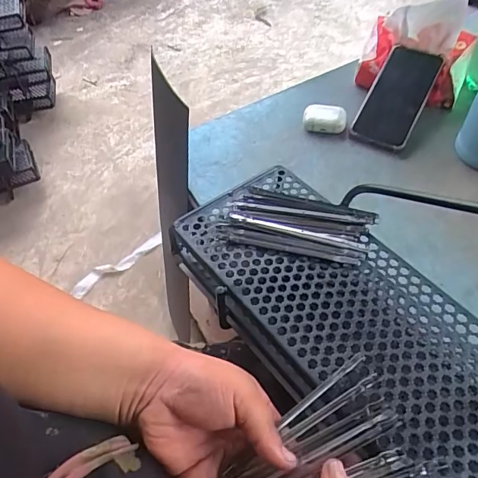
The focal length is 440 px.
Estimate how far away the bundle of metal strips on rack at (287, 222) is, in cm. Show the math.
Edge pixels: (224, 210), (369, 241)
True size across the line of sight: about 14.2 cm
Size in the image = sqrt((369 - 224)^2 + (241 - 210)^2) = 148 px
Depth = focal length * true size / size in the image = 440 * 14.2 / 148 = 42.2 cm
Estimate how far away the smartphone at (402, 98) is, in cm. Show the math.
Edge pixels: (420, 51), (374, 144)
True size across the line of sight: about 15.2 cm
Size in the image = sqrt((420 - 374)^2 + (144 - 51)^2) = 104 px
Depth = focal length * true size / size in the image = 440 * 15.2 / 104 = 64.3 cm
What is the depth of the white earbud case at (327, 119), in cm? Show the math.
Edge pixels: (302, 117), (346, 121)
True size across the line of sight: about 6.5 cm
Size in the image = sqrt((346 - 302)^2 + (121 - 117)^2) = 44 px
Depth = focal length * true size / size in the image = 440 * 6.5 / 44 = 65.0 cm
